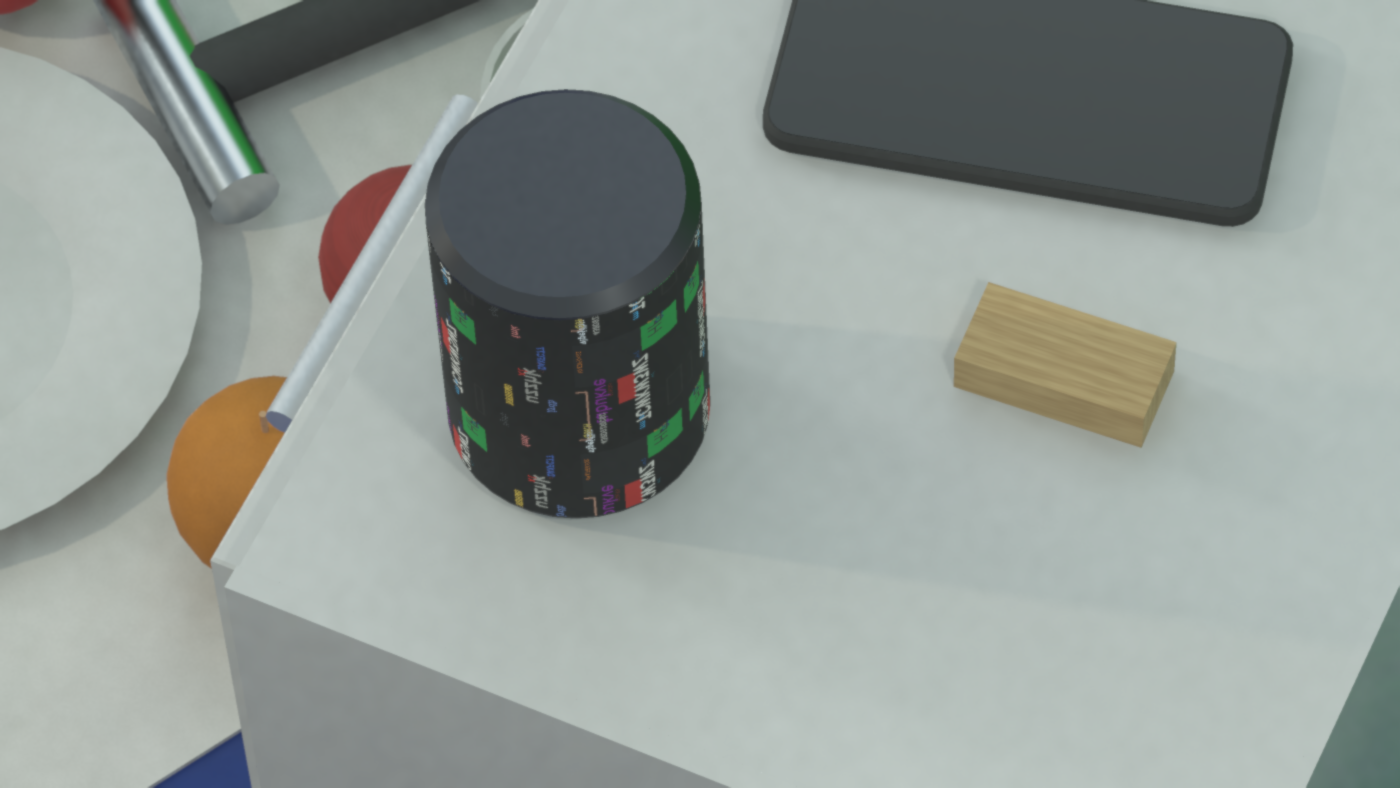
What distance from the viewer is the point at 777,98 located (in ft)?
5.693

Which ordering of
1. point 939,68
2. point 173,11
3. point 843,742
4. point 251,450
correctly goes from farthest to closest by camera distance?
point 173,11 → point 251,450 → point 939,68 → point 843,742

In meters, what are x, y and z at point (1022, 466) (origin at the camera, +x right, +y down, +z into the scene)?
(0.090, 0.020, 1.676)

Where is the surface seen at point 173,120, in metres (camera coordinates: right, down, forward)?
(-0.188, -0.098, 2.136)

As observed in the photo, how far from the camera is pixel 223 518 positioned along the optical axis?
6.588 ft

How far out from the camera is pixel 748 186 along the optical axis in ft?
5.673

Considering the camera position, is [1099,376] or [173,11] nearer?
[1099,376]

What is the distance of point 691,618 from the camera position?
1652 millimetres

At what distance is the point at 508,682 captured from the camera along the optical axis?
1642 millimetres

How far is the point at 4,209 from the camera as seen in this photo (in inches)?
84.16

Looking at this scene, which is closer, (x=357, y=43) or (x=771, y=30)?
(x=771, y=30)

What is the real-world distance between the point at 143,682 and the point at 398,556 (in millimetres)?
390

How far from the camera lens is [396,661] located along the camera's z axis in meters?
1.651

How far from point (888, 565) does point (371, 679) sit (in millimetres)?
147

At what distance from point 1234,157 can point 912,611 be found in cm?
17.4

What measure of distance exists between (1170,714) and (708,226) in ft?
0.675

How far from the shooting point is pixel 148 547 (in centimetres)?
206.5
